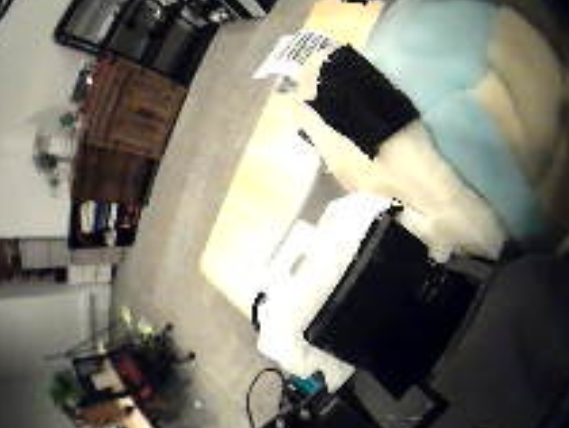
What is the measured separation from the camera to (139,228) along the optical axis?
6.684 ft

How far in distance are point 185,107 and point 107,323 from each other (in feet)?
11.97

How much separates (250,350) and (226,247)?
1269 millimetres

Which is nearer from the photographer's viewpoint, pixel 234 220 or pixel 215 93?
pixel 234 220

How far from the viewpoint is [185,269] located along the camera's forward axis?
5.326 feet

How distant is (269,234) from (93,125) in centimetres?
184.0

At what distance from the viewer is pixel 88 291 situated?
6.532ft

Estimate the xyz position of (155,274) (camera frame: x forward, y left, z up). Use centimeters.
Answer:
(185.0, 135.0, -66.6)

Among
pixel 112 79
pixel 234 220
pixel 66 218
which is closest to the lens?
pixel 234 220

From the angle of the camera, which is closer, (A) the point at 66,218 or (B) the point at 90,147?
(B) the point at 90,147

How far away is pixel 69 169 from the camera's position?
1.31 m

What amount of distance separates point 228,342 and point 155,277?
3.619 ft

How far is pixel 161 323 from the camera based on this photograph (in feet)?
5.88

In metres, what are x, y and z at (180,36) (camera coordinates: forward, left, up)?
(1.561, 1.032, 1.962)

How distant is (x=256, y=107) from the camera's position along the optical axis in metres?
1.37

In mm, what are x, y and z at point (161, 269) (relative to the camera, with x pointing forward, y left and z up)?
(1801, 1241, -581)

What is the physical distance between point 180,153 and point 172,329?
5.903ft

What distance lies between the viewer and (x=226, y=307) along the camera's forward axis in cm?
141.2

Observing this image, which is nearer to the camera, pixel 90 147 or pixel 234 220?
pixel 234 220

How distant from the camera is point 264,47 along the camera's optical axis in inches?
53.55

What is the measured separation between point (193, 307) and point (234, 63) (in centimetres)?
218.9

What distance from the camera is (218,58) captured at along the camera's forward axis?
1591mm

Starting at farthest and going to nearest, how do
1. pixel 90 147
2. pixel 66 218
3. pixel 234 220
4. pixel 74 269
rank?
pixel 74 269 → pixel 66 218 → pixel 90 147 → pixel 234 220
